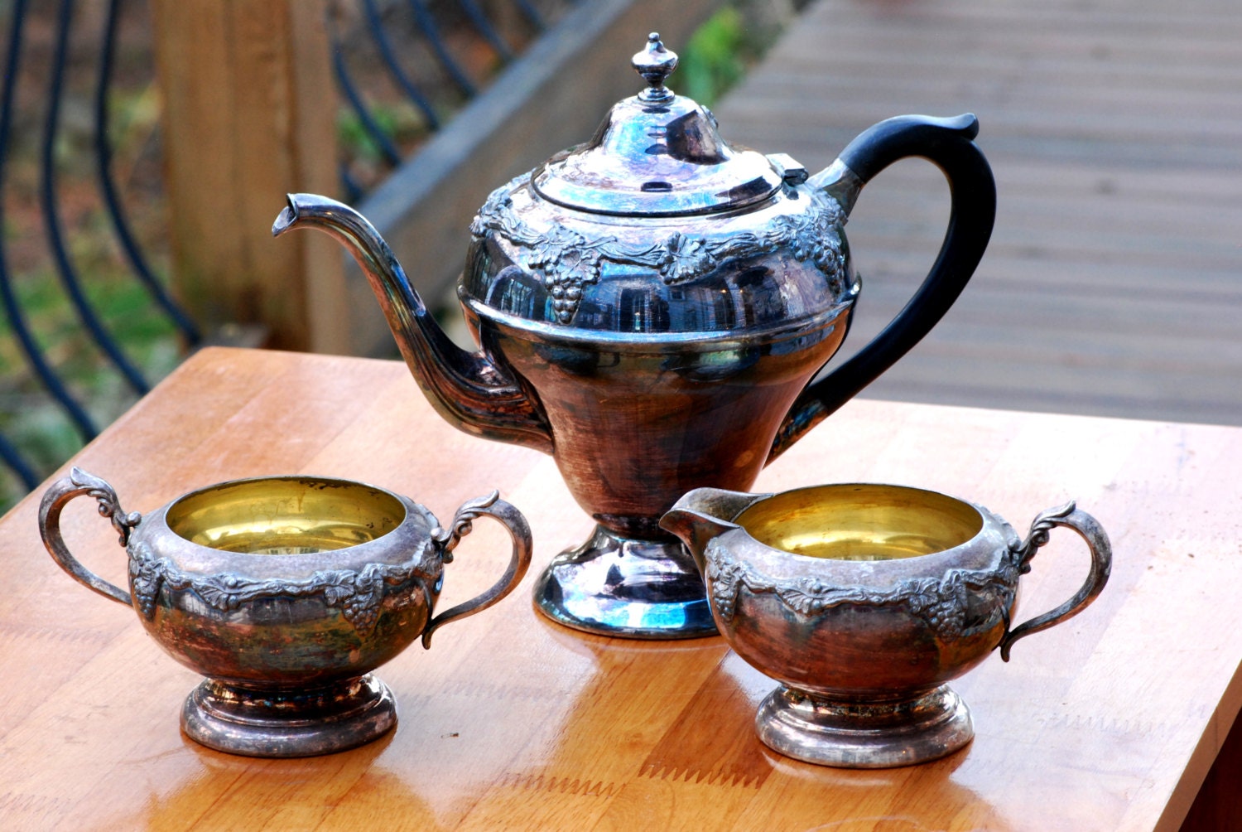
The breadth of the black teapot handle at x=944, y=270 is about 73 millimetres.
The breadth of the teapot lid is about 86 millimetres.
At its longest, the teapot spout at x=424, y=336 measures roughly 137 millimetres.
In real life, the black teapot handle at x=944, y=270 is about 154 millimetres long.
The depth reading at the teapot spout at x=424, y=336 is 996 millimetres.
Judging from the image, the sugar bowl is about 159 millimetres long.
